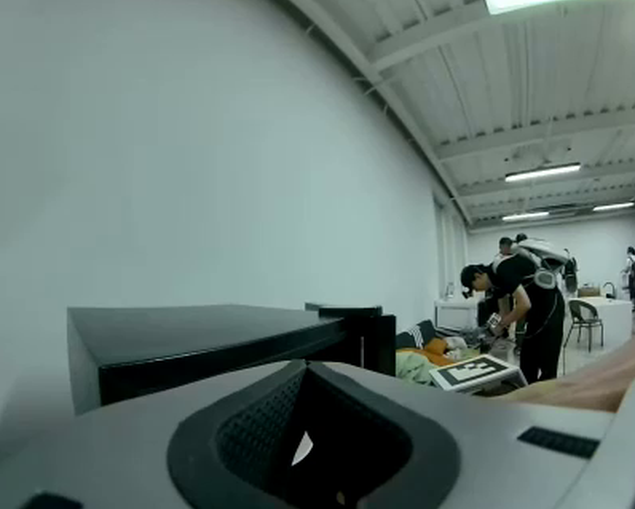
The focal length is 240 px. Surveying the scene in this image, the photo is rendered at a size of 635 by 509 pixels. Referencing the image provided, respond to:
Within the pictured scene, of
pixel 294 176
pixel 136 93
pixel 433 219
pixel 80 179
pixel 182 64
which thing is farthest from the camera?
pixel 433 219

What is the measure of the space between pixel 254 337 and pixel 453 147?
10.891 ft

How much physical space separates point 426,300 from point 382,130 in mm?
1817

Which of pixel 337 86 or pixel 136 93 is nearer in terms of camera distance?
pixel 136 93

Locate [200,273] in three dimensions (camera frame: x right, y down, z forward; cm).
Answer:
(-37.7, 6.4, 72.1)

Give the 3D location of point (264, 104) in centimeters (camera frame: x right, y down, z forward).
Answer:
(-23.3, -67.2, 94.3)

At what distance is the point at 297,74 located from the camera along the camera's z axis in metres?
1.122

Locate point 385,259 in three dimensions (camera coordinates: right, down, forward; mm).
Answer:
(502, 37, 1751)

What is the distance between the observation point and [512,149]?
2.608 meters

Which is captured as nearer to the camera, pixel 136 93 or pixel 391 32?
pixel 136 93

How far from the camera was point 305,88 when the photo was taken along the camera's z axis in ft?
3.827

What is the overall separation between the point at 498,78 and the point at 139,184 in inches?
108.14

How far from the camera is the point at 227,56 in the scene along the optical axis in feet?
2.588

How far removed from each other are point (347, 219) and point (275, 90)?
792 mm

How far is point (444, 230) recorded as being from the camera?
3.897 meters

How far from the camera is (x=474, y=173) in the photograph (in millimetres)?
3379

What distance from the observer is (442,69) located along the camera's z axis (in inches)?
63.38

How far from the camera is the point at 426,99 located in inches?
78.71

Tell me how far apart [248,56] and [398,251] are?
1.691m

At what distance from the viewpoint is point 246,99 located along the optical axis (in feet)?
2.852

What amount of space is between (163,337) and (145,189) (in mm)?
596

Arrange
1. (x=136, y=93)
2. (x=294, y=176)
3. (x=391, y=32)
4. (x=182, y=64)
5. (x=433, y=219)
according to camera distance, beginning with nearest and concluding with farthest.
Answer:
(x=136, y=93), (x=182, y=64), (x=294, y=176), (x=391, y=32), (x=433, y=219)
